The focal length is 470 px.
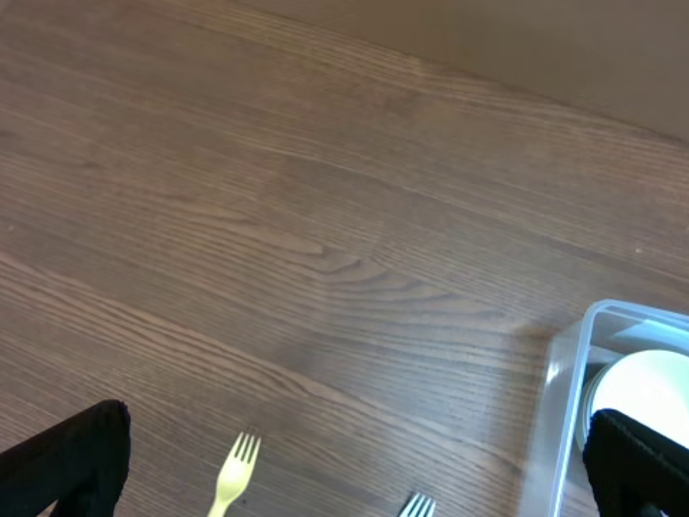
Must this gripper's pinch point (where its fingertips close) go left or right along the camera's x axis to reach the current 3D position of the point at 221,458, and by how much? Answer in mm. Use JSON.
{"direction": "left", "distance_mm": 109}

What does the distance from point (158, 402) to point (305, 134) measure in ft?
0.999

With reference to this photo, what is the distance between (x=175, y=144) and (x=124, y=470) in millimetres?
464

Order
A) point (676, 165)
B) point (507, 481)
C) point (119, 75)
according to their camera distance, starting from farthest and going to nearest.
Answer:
point (119, 75) > point (676, 165) > point (507, 481)

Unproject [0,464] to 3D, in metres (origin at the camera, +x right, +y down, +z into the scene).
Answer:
(-0.049, 0.029, 0.068)

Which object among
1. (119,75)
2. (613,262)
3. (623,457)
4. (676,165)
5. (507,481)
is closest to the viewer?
(623,457)

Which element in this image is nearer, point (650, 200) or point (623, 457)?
point (623, 457)

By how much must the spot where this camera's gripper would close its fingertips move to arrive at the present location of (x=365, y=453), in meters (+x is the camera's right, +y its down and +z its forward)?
(0.016, 0.136, 0.311)

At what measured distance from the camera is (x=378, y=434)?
1.349 ft

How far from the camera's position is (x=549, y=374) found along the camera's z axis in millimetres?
422

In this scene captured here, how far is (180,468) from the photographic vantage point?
16.00 inches

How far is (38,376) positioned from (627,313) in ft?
1.665

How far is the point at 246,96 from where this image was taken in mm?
526

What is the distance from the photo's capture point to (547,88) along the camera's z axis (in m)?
0.503

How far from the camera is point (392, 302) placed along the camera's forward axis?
0.448 m

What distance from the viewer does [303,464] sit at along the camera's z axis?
405 millimetres

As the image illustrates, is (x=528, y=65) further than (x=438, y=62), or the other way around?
(x=438, y=62)

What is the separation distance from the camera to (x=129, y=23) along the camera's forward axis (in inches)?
22.14

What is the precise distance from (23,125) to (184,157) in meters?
0.185

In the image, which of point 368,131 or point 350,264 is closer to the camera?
point 350,264

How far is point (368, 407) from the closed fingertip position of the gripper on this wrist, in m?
0.339

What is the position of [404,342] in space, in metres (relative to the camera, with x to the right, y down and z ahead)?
(0.056, 0.079, 0.436)

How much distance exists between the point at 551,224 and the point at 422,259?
0.140 meters

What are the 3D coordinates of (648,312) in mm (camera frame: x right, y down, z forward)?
(229, 41, 340)

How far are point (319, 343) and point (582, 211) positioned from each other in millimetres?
301

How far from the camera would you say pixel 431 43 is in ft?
1.672

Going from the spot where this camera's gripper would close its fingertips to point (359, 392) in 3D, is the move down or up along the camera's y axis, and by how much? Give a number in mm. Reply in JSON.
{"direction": "down", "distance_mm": 88}
